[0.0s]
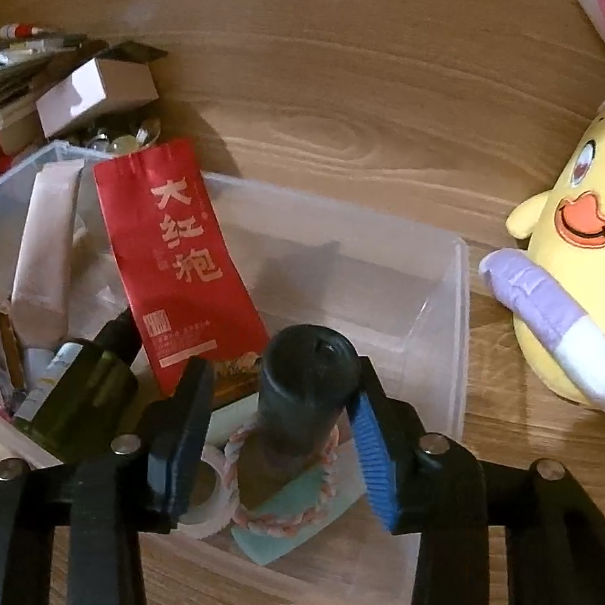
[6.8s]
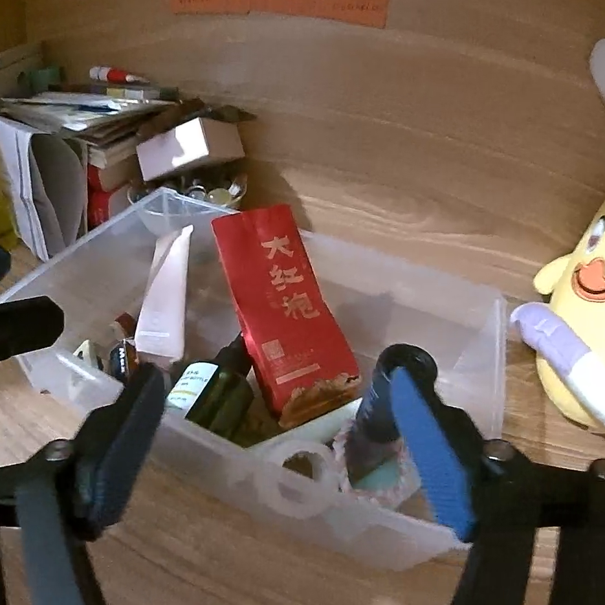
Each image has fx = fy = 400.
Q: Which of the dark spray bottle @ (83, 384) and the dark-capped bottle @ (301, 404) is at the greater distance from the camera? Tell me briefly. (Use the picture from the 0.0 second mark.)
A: The dark spray bottle, I'd say.
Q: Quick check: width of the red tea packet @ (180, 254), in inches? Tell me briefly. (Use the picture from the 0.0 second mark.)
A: 2.1 inches wide.
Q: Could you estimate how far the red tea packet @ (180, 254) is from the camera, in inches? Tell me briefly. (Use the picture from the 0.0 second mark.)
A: Close to 7.5 inches.
